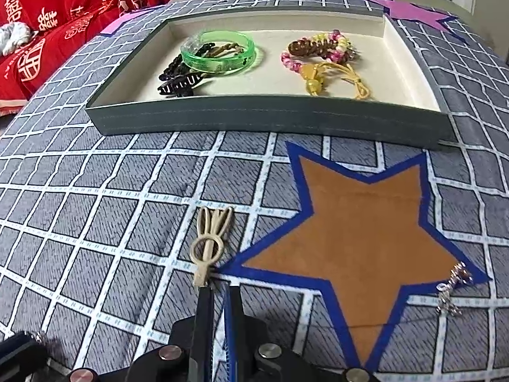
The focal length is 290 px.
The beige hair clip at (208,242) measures 0.8 inches across.
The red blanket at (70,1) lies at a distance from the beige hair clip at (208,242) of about 78.7 inches.
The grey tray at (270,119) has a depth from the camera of 7.4 inches.
